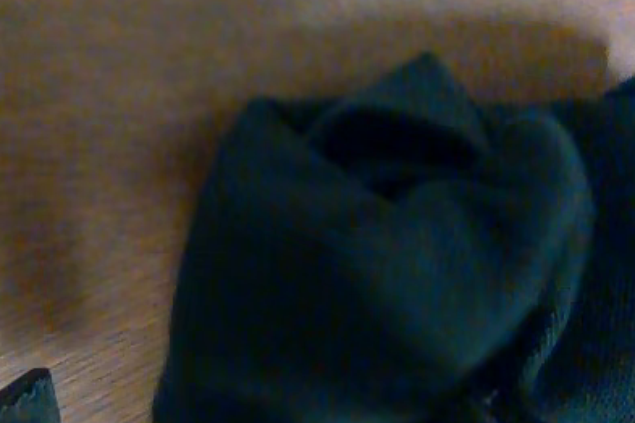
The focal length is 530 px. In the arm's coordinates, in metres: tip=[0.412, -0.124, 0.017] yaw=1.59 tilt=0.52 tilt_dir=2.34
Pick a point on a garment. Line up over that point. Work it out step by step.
Garment: at (449, 246)
Spot straight below the gripper: (238, 388)
Offset right in the image ≈ 0.033 m
Offset up in the image ≈ 0.027 m
Image right, in the arm's axes = (cos(yaw), sin(yaw)) = (cos(1.59), sin(1.59)) = (-0.019, 1.000)
Image up, in the arm's axes = (-sin(yaw), cos(yaw)) = (-1.000, -0.019)
Move = offset right × image right + offset up × image up = 0.033 × (-0.019, 1.000) + 0.027 × (-1.000, -0.019) = (-0.028, 0.032) m
Goal = tip + move = (0.412, -0.124) + (-0.028, 0.032) = (0.384, -0.092) m
Length of the move = √((-0.028)² + 0.032²) = 0.043 m
Lined up to begin with (within 0.02 m)? 0.043 ≥ 0.02, so no
